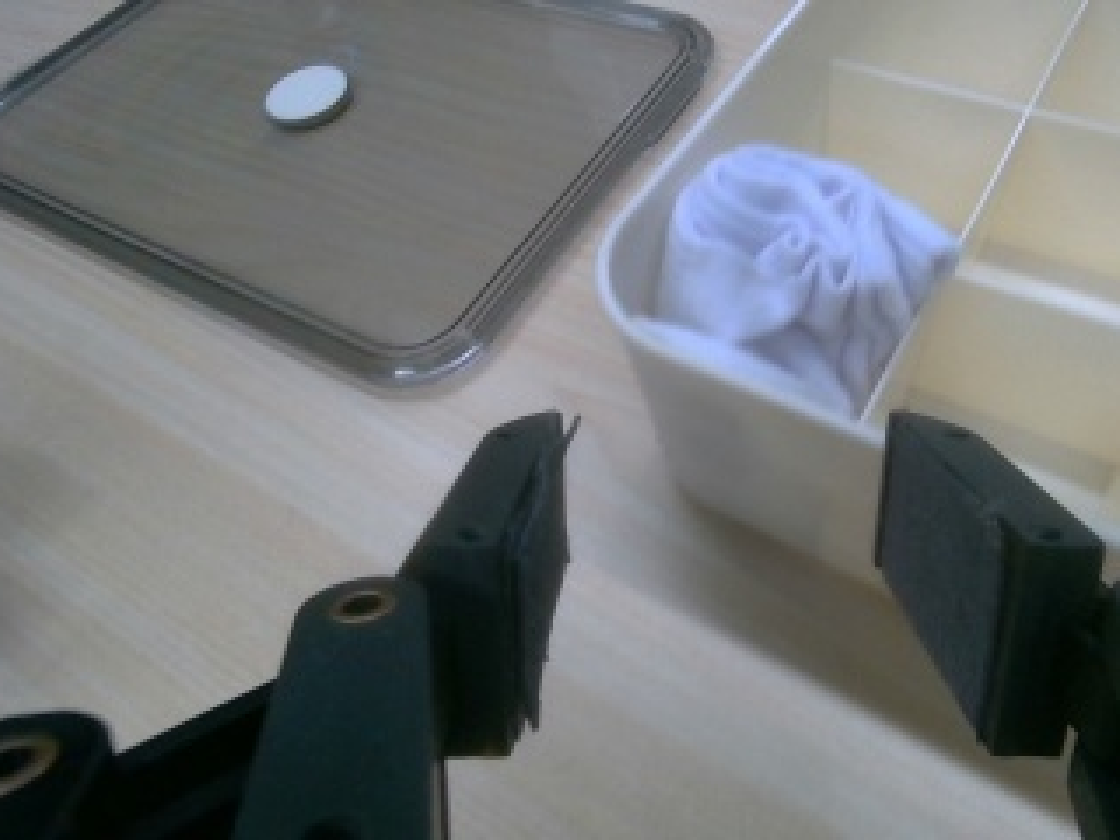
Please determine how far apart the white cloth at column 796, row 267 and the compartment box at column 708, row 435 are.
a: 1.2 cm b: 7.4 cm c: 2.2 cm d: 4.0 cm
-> d
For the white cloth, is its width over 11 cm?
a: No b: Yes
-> a
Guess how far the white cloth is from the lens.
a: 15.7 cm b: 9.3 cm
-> a
